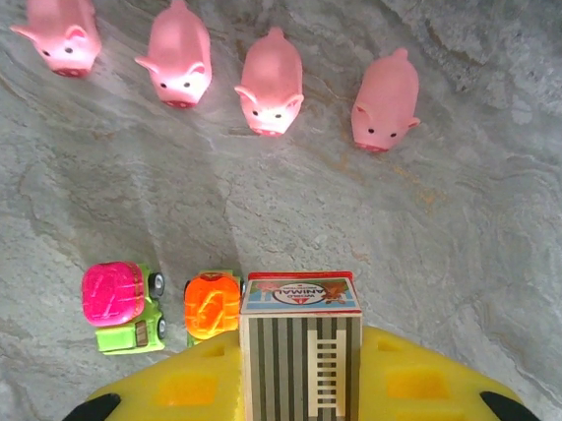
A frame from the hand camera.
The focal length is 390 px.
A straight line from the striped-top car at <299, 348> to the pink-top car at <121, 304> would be 0.128 metres long.
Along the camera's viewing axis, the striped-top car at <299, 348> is 0.078 metres out.
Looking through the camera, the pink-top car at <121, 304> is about 0.179 metres away.
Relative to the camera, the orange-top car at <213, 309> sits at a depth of 0.176 metres.
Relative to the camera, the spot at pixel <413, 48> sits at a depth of 0.207 metres.
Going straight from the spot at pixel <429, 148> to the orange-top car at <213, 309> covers 0.141 metres.
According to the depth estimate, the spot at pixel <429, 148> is 0.207 metres from the camera.
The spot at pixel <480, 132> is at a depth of 0.206 metres.
